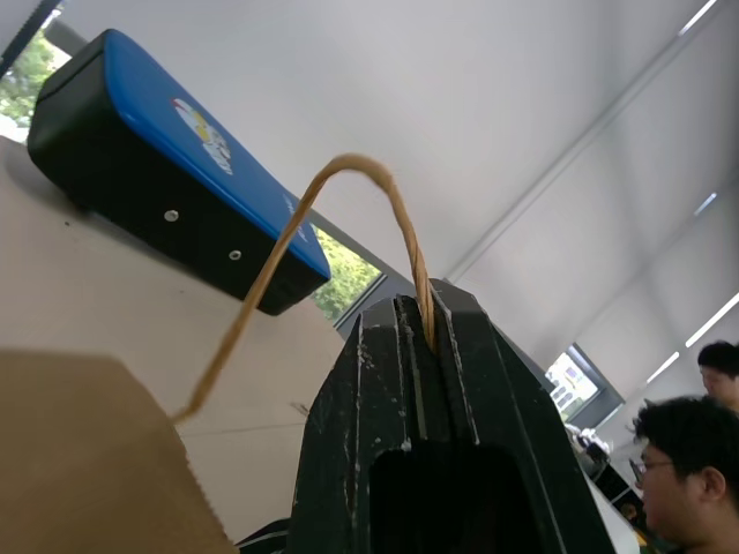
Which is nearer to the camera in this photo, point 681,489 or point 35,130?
point 35,130

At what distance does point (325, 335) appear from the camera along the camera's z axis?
0.724m

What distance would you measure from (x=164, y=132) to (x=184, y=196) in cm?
6.2

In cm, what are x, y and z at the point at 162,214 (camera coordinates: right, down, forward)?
(-20.2, -6.1, 43.3)

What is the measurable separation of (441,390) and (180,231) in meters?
0.446

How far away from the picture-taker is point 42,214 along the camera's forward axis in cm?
38.4

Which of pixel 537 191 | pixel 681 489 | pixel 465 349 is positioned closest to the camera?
pixel 465 349

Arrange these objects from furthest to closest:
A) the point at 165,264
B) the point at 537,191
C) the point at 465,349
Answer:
1. the point at 537,191
2. the point at 165,264
3. the point at 465,349

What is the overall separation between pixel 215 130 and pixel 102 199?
168 millimetres

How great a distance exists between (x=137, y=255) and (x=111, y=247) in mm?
32

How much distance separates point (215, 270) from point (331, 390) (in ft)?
1.576

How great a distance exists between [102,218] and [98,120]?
0.125 m

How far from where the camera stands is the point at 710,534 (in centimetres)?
83.8

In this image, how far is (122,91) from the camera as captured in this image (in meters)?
0.371

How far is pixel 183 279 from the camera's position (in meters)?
0.493

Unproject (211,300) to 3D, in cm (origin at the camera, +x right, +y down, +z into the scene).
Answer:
(-18.1, 2.6, 50.8)

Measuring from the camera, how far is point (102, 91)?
0.367 meters

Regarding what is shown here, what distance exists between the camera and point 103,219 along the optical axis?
0.457 metres

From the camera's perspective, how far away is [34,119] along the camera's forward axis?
1.340ft

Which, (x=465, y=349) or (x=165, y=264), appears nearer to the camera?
(x=465, y=349)

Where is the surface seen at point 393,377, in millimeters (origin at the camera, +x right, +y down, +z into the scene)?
(3, 14, 63)

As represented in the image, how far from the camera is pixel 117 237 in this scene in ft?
1.486
